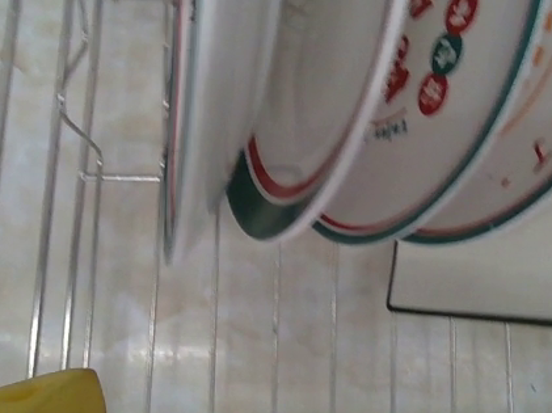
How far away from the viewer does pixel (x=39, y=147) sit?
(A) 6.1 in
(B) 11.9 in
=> B
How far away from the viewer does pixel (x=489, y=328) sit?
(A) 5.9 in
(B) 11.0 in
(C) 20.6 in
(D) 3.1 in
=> B
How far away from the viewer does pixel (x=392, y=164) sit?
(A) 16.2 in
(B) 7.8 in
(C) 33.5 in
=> B
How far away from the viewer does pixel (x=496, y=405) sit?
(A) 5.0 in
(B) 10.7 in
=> B
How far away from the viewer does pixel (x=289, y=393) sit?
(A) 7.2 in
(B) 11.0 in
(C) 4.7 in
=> B
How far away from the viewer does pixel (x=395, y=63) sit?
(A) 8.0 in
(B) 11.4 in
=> A
